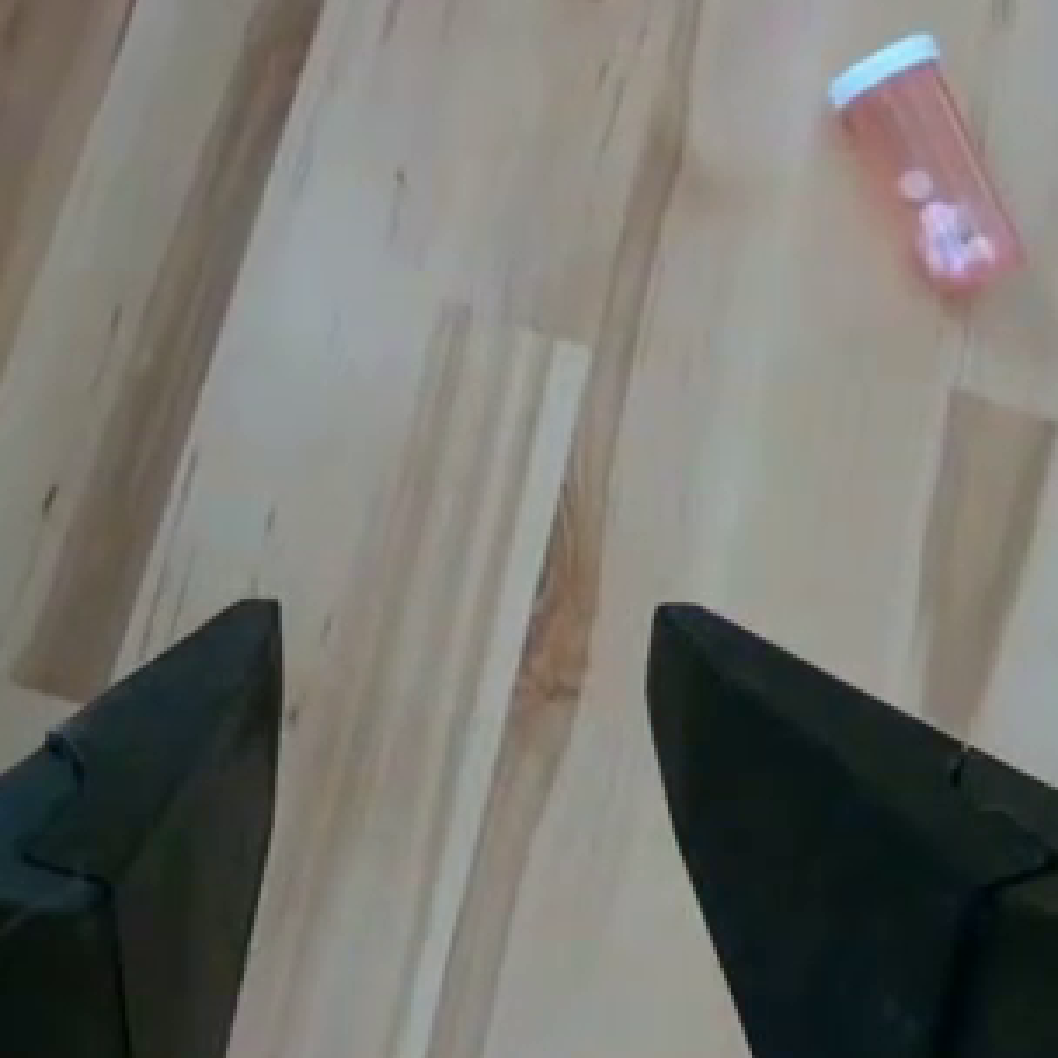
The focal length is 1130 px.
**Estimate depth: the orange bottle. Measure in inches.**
12.1

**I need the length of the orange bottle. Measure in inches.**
2.7

